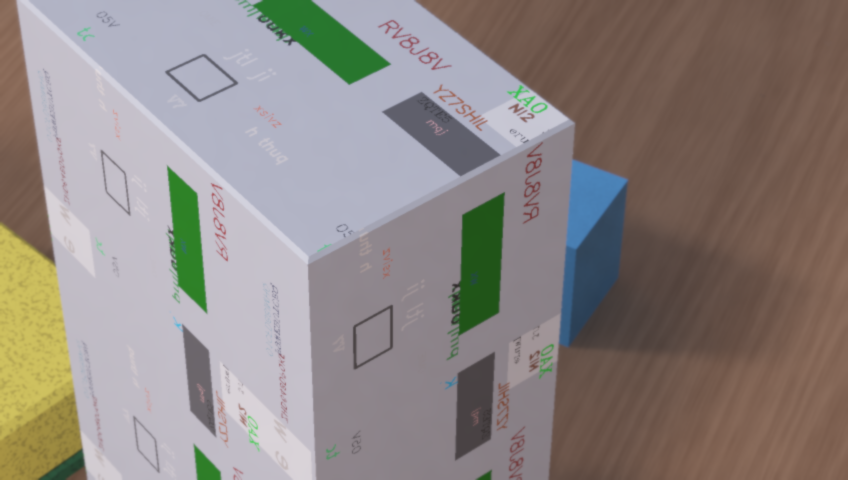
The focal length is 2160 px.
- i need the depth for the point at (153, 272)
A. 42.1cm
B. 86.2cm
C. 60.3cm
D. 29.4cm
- A
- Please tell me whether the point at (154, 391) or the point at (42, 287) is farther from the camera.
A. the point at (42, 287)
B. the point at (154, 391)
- A
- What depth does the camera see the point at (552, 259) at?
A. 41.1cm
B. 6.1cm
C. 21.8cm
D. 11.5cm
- A
